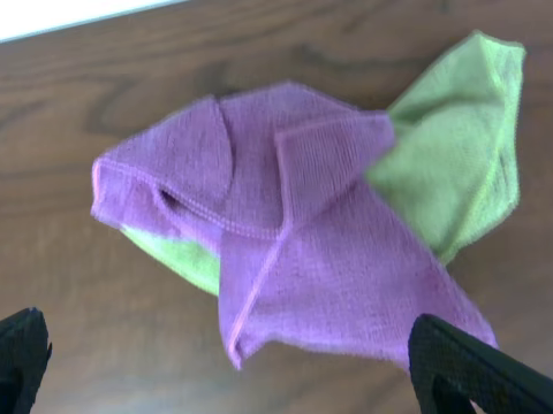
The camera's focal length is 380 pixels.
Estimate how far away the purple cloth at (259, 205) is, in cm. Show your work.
Real size ≈ 17.2 cm
Opposite edges: (207, 98), (331, 351)
Size in pixels = √((331 − 207)² + (351 − 98)²) = 282 px
Depth = focal length × real size ÷ size in pixels = 380 × 17.2 ÷ 282 = 23.2 cm
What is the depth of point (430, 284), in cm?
19.9
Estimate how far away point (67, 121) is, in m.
0.288
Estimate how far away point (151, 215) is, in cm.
22.7
